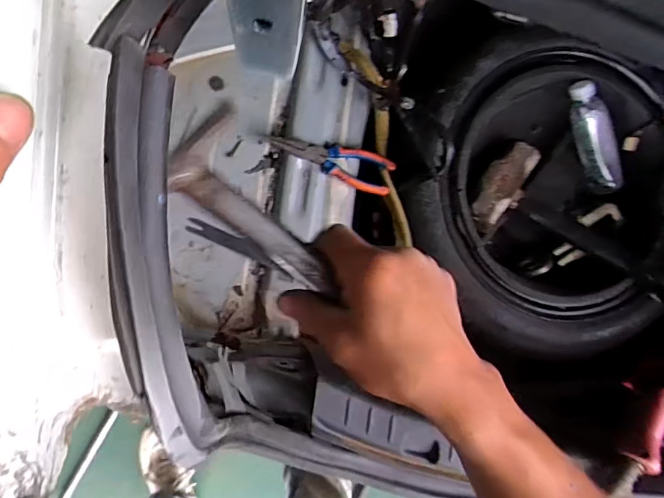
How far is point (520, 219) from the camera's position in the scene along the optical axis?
2.860ft

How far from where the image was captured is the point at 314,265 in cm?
30.7

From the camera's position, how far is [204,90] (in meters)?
0.721

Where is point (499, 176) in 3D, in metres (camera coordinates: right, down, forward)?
(0.281, -0.123, 0.814)

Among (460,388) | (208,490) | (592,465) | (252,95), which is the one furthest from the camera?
(208,490)

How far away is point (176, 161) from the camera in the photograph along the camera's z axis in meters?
0.284

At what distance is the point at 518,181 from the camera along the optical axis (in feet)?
2.650

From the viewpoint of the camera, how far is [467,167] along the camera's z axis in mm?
800

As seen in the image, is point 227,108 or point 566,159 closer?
point 227,108

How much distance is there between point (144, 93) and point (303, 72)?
22.99 inches

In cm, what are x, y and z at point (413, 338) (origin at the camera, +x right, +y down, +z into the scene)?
(4.5, 4.9, 26.5)

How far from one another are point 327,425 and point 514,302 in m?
0.408

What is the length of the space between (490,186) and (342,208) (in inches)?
10.17

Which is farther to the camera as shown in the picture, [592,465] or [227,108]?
[592,465]

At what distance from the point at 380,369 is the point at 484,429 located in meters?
0.065

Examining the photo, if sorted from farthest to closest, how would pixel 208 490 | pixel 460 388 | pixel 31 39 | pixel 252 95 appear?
pixel 208 490 > pixel 252 95 > pixel 460 388 > pixel 31 39

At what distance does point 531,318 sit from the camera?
2.464ft

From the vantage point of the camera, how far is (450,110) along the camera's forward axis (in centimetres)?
78.6

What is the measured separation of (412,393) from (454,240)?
523 mm

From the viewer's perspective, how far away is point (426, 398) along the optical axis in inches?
10.43

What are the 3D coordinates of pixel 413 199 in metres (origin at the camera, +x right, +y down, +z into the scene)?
(0.125, -0.077, 0.748)

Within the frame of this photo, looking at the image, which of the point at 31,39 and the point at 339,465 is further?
the point at 339,465

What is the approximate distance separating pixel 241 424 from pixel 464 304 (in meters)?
0.487
